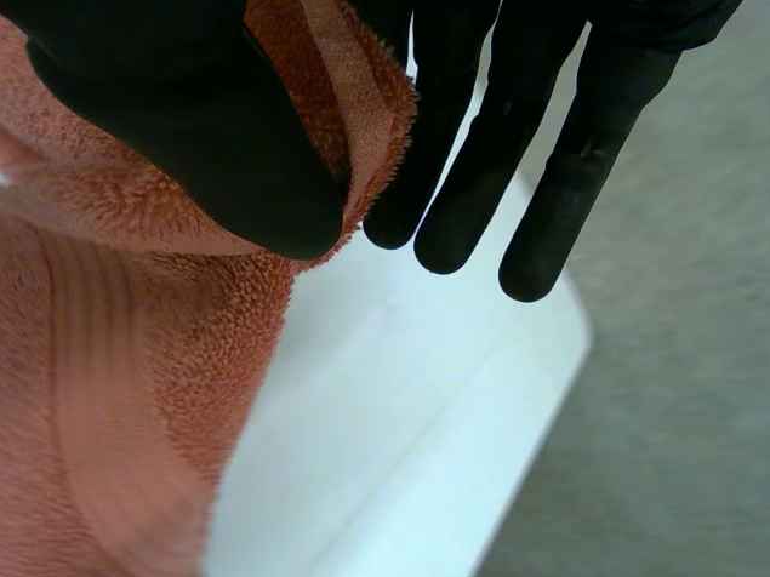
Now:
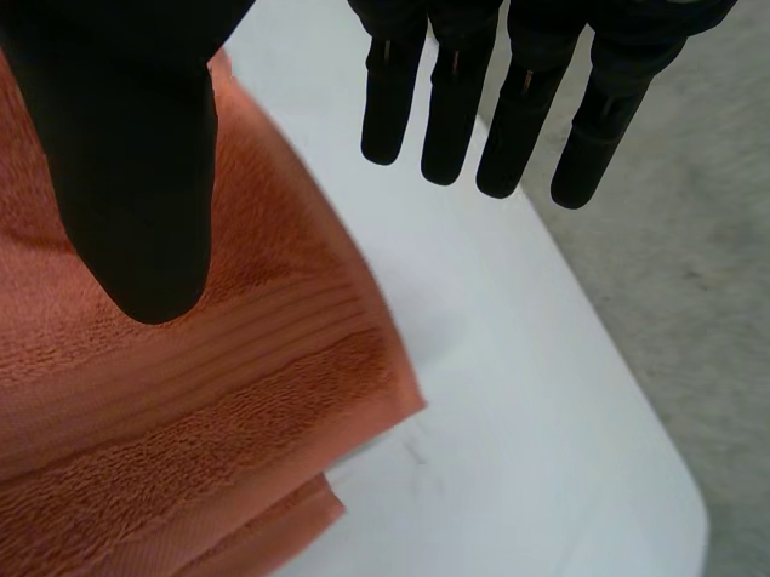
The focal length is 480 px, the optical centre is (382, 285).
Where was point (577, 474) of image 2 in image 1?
[495, 315]
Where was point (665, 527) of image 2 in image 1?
[554, 348]
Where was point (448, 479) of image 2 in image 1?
[407, 319]
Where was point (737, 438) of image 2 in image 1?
[617, 288]
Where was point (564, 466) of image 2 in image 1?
[486, 310]
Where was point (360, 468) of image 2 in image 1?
[354, 314]
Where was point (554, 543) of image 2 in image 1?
[473, 356]
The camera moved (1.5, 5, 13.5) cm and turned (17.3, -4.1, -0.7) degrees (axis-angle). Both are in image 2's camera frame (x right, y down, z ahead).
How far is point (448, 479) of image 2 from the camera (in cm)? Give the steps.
Match in image 1: (407, 319)
Lens distortion: small
Without the rotation = (407, 319) rotated by (-17.3, 4.1, 0.7) degrees = (444, 474)
Parallax in y = 474 - 479 = -5 px, too small to triangulate
Depth by eye: about 27.3 cm
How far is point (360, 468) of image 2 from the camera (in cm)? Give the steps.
Match in image 1: (354, 314)
Lens distortion: small
Without the rotation = (354, 314) rotated by (-17.3, 4.1, 0.7) degrees = (387, 467)
Parallax in x = 387 - 360 = 27 px
Pixels from centre = 387 - 382 = 5 px
Depth = (focal length * move right - pixels from centre * move ahead) / parallax = (480 * 1.5 - 5 * 13.5) / 27 = (720 - 67.5) / 27 = 652.5 / 27 = 24.2 cm
